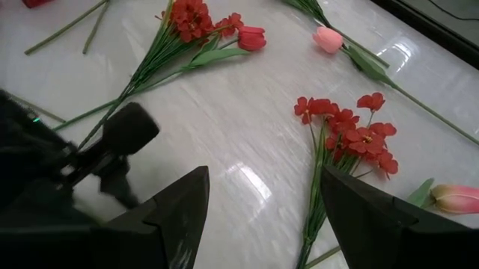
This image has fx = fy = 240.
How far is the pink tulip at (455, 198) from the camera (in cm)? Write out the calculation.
True span ≈ 3.4 cm
Edge pixels: (455, 185), (455, 213)
Span in the image = 213 − 185 = 28 px
Distance = focal length × true span / span in the image = 240 × 3.4 / 28 = 29.1 cm
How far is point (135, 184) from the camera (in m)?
0.286
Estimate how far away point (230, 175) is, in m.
0.299
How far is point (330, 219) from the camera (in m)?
0.097
